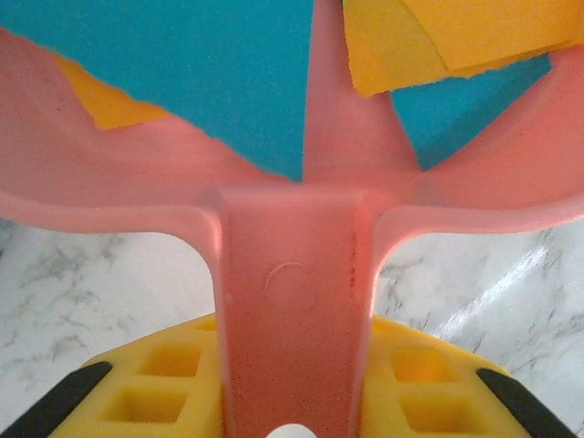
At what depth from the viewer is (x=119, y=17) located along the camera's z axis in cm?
7.1

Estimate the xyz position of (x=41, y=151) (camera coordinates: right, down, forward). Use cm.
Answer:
(-4.9, -1.3, 6.9)

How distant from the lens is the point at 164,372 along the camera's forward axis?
0.071 metres

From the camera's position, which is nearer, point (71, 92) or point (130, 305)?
point (71, 92)

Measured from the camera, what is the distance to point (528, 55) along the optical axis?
0.070m

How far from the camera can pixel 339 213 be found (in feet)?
0.199

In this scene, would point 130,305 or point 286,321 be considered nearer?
point 286,321

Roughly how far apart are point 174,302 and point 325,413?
0.202m

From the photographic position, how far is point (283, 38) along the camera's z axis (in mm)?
71

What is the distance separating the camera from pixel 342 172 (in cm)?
7.7

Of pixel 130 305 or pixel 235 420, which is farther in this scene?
pixel 130 305

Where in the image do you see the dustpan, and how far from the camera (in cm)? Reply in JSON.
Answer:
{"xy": [292, 292], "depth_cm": 6.4}

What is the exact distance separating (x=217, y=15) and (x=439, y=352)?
0.260 ft

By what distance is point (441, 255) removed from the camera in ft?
0.795

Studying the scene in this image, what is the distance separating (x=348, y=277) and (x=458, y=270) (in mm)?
209

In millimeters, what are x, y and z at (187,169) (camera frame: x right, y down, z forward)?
(-23, -11, 78)

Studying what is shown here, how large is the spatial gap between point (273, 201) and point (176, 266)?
0.200 metres

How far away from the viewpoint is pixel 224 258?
0.062 meters
